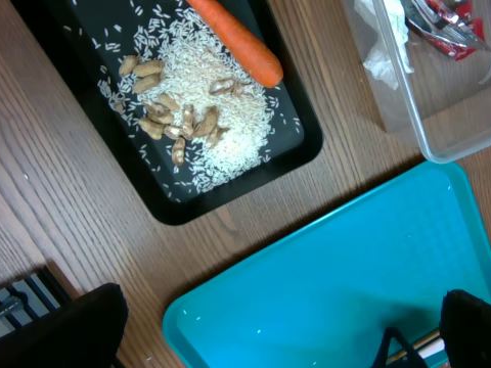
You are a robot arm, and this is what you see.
Exercise: find the lateral displacement from the fingertips to the black tray at (177, 204). No need to be exact. Reply in plain English. It's 12 cm left.
Where is the teal tray at (355, 277) left-right relative to the gripper fingers, and how far? No need to be exact. Reply in plain English. 9 cm right or so.
Approach-axis distance from fingertips to the teal tray at (355, 277), please. No need to be exact. Reply in plain English. Close to 26 cm.
How much do the fingers need to go left or right to get in line with the carrot? No need to be exact. Reply in plain English. 3 cm left or so.
